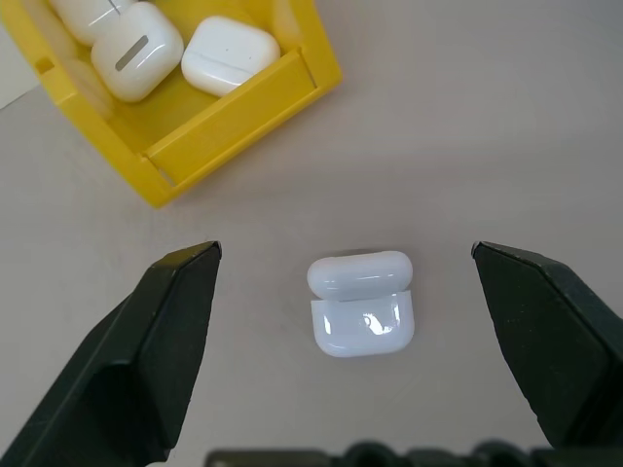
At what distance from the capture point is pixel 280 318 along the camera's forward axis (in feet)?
0.62

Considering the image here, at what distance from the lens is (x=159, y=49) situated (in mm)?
186

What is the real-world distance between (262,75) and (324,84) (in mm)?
30

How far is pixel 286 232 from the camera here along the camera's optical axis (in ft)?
0.64

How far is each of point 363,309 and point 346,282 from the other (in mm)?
16

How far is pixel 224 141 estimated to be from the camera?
176 millimetres

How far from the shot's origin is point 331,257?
19.2 cm

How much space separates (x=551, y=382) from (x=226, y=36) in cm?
19.1

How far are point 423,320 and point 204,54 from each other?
16.8 cm

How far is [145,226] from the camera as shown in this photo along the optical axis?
195mm

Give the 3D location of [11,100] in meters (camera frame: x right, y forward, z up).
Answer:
(-0.167, 0.210, 0.075)

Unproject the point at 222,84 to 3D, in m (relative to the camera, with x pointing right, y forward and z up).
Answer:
(-0.042, 0.182, 0.073)

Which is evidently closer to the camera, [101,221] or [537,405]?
[537,405]

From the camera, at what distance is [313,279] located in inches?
7.25

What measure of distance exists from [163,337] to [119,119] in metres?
0.15

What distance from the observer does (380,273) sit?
0.601 feet

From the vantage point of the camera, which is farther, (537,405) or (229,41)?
(229,41)

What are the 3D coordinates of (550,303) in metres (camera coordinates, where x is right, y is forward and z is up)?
(0.045, 0.071, -0.013)

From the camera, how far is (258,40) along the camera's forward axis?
0.603 ft

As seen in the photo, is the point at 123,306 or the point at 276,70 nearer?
the point at 123,306

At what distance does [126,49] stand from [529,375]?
0.21m
